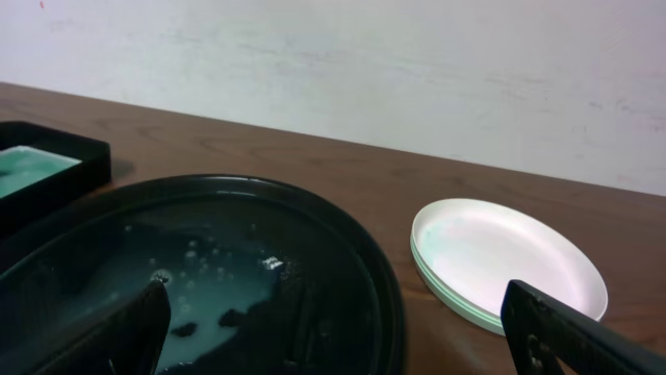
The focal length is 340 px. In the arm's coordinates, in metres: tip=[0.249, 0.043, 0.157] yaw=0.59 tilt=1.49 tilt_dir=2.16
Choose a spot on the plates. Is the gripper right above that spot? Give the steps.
Plates: pixel (509, 258)
Where the gripper would land: below the picture
Gap right in the picture ≈ 0.207 m
Gap up in the picture ≈ 0.221 m
Picture right, in the arm's axes = (cos(yaw), sin(yaw)) = (cos(0.59), sin(0.59)) = (0.831, 0.556)
Picture up, in the arm's axes = (-sin(yaw), cos(yaw)) = (-0.556, 0.831)
Move = gap right × picture right + gap up × picture up = 0.207 × (0.831, 0.556) + 0.221 × (-0.556, 0.831) = (0.049, 0.299) m
Goal = tip + move = (0.249, 0.043) + (0.049, 0.299) = (0.298, 0.342) m
Distance to move = √(0.049² + 0.299²) = 0.303 m
Lined up (within 0.02 m)? 0.303 ≥ 0.02, so no
